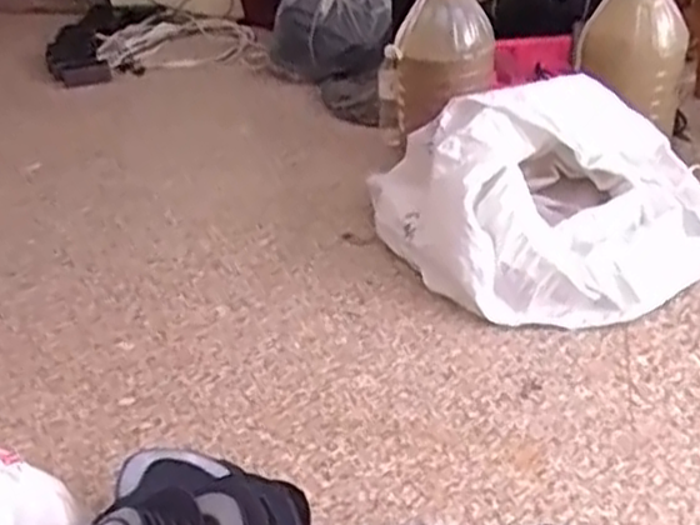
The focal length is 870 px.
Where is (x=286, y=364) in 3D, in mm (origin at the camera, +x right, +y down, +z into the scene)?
(-93, 150, 1282)

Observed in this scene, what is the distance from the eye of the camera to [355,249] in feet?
4.962

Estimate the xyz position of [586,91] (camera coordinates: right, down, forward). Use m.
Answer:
(0.411, -0.296, 1.515)

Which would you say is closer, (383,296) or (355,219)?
(383,296)

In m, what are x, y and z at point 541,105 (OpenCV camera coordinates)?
(0.328, -0.268, 1.490)

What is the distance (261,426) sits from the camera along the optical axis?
1194 mm

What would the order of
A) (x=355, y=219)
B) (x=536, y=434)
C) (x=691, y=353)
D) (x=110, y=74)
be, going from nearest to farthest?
(x=536, y=434) < (x=691, y=353) < (x=355, y=219) < (x=110, y=74)

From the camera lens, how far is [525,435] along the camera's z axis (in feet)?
3.829

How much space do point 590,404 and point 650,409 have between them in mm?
80

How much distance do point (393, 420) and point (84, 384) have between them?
461 mm

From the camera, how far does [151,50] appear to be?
2038 millimetres

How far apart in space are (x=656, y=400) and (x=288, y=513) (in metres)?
0.592

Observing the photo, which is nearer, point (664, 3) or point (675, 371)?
point (675, 371)

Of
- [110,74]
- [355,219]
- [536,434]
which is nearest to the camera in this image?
[536,434]

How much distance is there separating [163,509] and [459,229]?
2.150 ft

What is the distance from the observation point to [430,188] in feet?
4.534

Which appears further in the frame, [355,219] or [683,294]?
[355,219]

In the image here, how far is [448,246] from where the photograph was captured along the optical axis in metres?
1.379

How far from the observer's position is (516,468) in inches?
44.31

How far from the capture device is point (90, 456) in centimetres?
115.4

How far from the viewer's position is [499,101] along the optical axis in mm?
1466

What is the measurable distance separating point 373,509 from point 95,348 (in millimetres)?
515

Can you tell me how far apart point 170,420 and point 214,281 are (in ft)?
0.908
